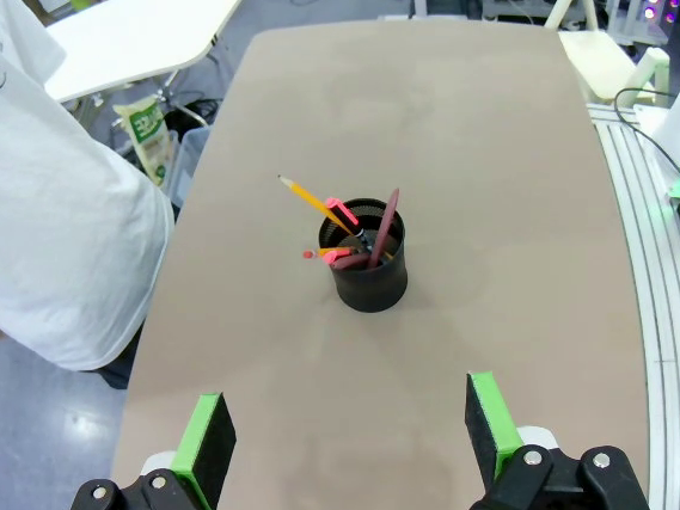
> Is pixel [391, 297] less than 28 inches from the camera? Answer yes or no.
Yes
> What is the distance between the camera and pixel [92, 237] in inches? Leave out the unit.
21.9
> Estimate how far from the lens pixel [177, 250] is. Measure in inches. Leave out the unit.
22.2
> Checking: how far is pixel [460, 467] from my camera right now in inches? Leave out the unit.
14.9
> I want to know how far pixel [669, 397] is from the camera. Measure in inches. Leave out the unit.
18.6
